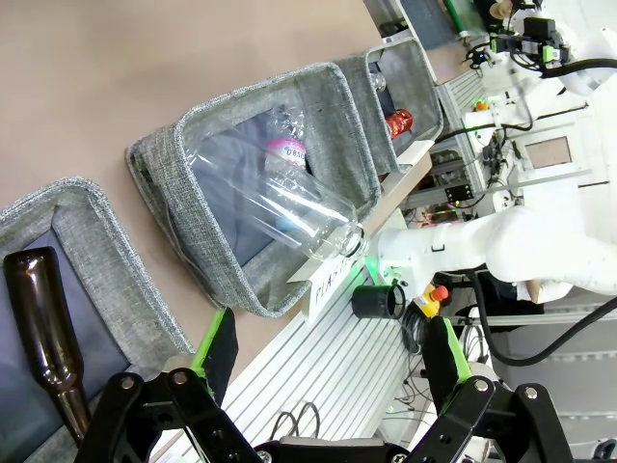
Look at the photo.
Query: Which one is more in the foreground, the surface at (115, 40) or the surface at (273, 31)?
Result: The surface at (115, 40)
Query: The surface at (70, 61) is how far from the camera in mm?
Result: 291 mm
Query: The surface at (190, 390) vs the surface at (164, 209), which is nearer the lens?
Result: The surface at (190, 390)
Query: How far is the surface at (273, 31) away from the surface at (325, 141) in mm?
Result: 220 mm
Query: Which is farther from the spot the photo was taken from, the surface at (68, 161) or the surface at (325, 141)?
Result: The surface at (325, 141)
